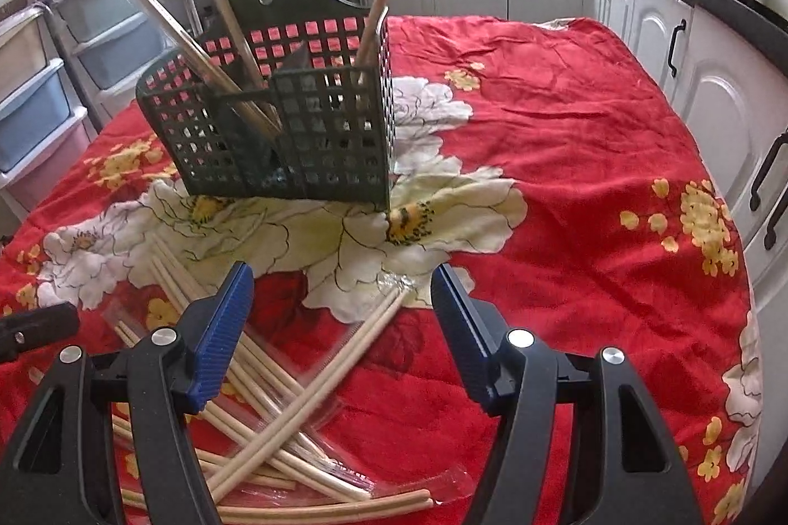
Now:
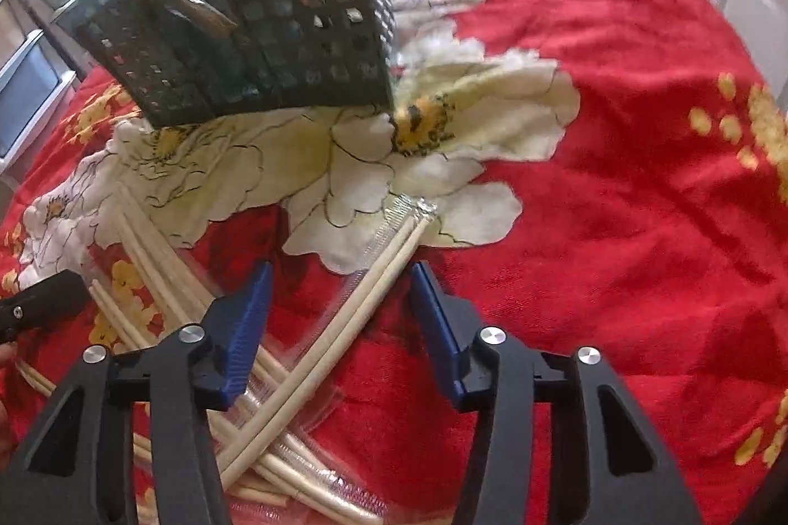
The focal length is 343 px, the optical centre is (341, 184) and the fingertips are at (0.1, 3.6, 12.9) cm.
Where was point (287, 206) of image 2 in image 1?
[306, 273]
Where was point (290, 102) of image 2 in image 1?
[312, 194]
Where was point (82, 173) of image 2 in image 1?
[113, 217]
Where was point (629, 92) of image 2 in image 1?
[568, 202]
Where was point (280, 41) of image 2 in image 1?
[311, 149]
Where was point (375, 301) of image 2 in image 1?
[369, 341]
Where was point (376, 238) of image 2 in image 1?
[371, 301]
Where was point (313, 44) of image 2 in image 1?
[336, 156]
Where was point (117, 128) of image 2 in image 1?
[154, 186]
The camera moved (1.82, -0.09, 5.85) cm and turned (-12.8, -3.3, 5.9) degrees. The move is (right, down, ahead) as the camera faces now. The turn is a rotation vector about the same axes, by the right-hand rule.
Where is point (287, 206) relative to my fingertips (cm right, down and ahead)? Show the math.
Match in image 1: (306, 273)
Lens distortion: small
With the camera's turn undone = (306, 273) rotated by (12.8, 3.3, -5.9) degrees = (332, 196)
Shift in x = 332 − 287 = 45 px
Pixels from centre = 332 − 341 = -9 px
Depth = (focal length × move right − pixels from centre × move ahead) ÷ shift = (343 × 1.82 − (-9) × 5.85) ÷ 45 = (624.26 − (-52.65)) ÷ 45 = 676.91 ÷ 45 = 15.0 cm
Right of the camera = (x − centre x) × depth ÷ focal length = (287 − 341) × 15.0 ÷ 343 = -2.4 cm
Down from the camera = (y − centre y) × depth ÷ focal length = (206 − 184) × 15.0 ÷ 343 = 1.0 cm
From the fingertips = (right, down, depth) − fingertips = (-2.4, 1.0, 15.0) − (0.1, 3.6, 12.9) = (-2.5, -2.6, 2.1) cm
Would the fingertips close on that exact spot? no
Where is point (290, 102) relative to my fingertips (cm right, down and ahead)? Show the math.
Match in image 1: (312, 194)
Lens distortion: small
With the camera's turn undone = (312, 194) rotated by (12.8, 3.3, -5.9) degrees = (329, 119)
Shift in x = 329 − 290 = 39 px
Pixels from centre = 329 − 341 = -12 px
Depth = (focal length × move right − pixels from centre × move ahead) ÷ shift = (343 × 1.82 − (-12) × 5.85) ÷ 39 = (624.26 − (-70.2)) ÷ 39 = 694.46 ÷ 39 = 17.8 cm
Right of the camera ≈ -2.7 cm
Down from the camera ≈ -4.4 cm
From the fingertips = (right, down, depth) − fingertips = (-2.7, -4.4, 17.8) − (0.1, 3.6, 12.9) = (-2.8, -8.0, 4.9) cm
Would the fingertips close on that exact spot? no
